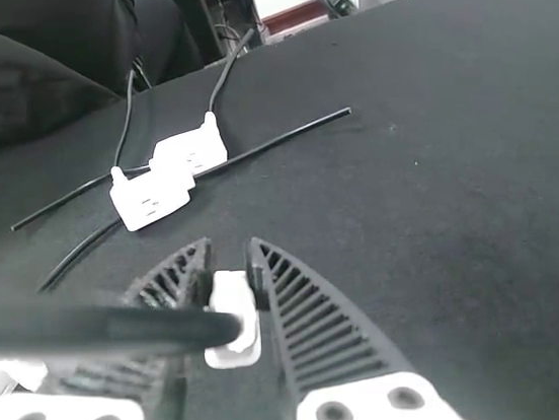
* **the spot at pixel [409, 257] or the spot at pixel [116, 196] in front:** spot at pixel [409, 257]
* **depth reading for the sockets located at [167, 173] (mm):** 318
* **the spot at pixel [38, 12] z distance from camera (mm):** 399
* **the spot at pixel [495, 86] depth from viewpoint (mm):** 317
